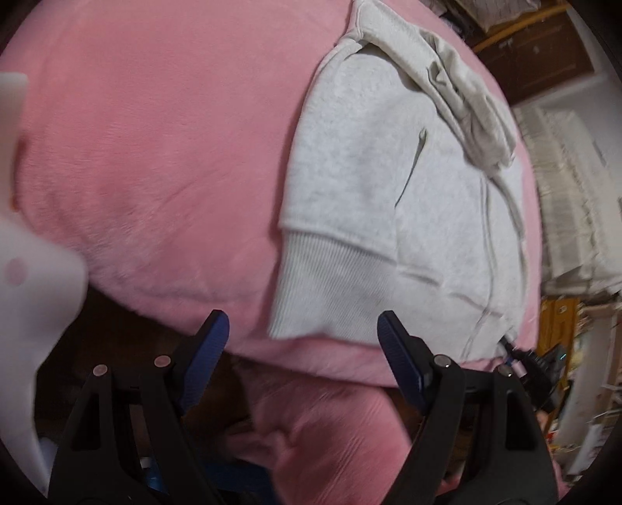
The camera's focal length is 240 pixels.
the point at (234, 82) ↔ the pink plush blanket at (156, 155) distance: 3 in
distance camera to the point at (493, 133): 10 in
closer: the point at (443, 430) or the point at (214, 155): the point at (443, 430)
